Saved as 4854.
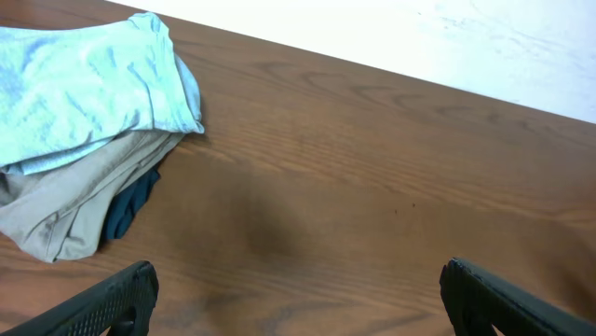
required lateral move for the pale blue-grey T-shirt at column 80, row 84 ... left
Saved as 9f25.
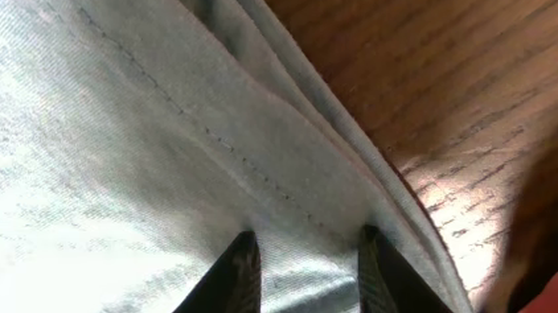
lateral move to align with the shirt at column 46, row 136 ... left 5 cm
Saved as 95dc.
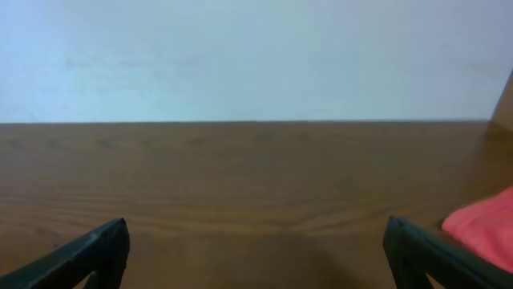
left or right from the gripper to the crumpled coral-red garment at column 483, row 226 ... right
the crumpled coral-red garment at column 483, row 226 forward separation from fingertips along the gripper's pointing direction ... 17 cm
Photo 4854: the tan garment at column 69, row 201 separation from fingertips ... 32 cm
